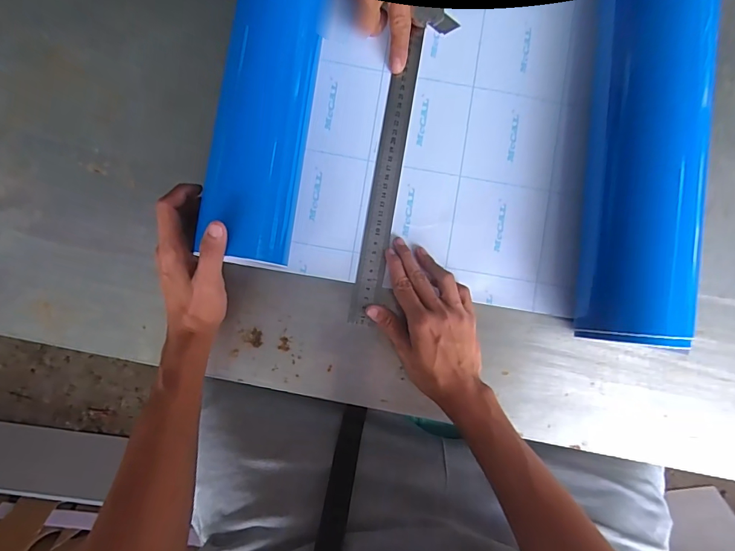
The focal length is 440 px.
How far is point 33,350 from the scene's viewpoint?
3.810ft

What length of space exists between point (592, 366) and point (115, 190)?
531 millimetres

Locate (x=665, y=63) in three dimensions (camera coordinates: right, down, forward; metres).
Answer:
(0.285, -0.203, 0.420)

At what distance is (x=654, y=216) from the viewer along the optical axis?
41.7cm

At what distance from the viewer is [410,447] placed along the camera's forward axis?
0.472 m

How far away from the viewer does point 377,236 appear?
46.2cm

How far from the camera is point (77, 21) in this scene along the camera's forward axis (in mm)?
452

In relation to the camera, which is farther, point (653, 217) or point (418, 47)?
point (418, 47)

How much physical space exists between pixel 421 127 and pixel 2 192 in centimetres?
43.4

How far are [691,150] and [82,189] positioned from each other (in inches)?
23.46

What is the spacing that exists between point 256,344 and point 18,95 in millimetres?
349

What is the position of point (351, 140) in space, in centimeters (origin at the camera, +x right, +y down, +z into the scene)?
(-1.7, -14.4, 46.8)

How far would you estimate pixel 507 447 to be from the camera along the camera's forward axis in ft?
1.231

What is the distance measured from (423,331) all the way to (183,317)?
220 millimetres

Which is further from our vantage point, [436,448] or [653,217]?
[436,448]

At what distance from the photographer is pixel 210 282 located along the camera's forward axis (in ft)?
1.223

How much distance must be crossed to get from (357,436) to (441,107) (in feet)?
1.195

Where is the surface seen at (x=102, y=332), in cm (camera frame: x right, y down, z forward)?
(-26.9, 5.8, 44.5)

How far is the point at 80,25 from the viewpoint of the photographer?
0.451 meters

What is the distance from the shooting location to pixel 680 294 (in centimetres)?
40.1
